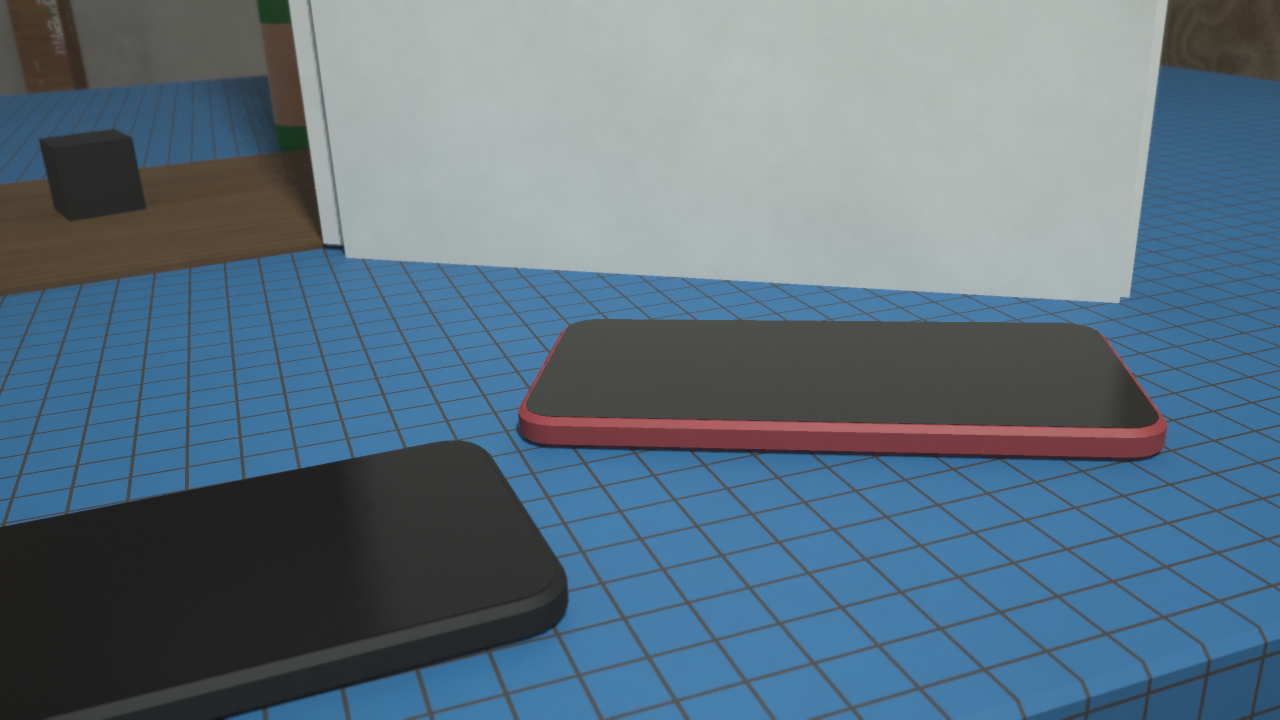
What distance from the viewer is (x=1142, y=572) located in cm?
21.7

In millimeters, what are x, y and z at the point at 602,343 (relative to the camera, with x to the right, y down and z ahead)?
(-11, -5, 322)

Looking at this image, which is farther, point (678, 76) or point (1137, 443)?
point (678, 76)

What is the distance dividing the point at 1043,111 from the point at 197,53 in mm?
4500

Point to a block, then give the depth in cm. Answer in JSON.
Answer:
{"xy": [92, 174], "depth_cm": 50.9}

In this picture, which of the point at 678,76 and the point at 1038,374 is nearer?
the point at 1038,374

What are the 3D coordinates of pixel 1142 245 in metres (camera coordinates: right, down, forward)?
(0.189, -0.043, 0.422)

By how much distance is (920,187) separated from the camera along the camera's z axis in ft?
1.209

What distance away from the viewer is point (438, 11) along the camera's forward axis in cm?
39.7

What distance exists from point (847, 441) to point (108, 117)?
0.734 meters

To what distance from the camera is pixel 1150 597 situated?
209 millimetres

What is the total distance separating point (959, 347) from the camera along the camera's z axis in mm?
309

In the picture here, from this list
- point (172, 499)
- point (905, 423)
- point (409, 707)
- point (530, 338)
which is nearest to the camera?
point (409, 707)

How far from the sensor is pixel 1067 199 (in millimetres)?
356

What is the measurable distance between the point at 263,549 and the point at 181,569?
15 millimetres

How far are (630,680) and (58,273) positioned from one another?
336 mm

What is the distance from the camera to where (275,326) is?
0.372 meters

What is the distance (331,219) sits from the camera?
451mm
